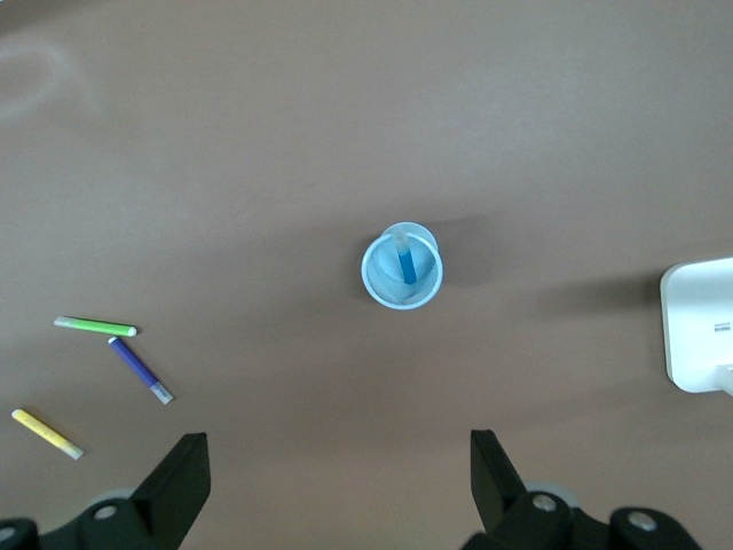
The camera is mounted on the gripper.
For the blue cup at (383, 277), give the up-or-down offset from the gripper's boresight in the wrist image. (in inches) In the wrist camera image, the vertical offset of the blue cup at (383, 277) from the gripper's pointing line is 0.4 inches up.
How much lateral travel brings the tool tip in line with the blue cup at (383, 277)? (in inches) Relative to the jaws, the side-to-side position of the blue cup at (383, 277) is 1.3 inches to the right.
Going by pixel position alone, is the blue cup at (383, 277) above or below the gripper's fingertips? The blue cup at (383, 277) appears above the gripper's fingertips in the 2D image.
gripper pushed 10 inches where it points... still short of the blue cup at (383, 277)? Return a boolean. true
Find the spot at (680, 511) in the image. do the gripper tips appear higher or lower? The gripper tips are higher in the image.
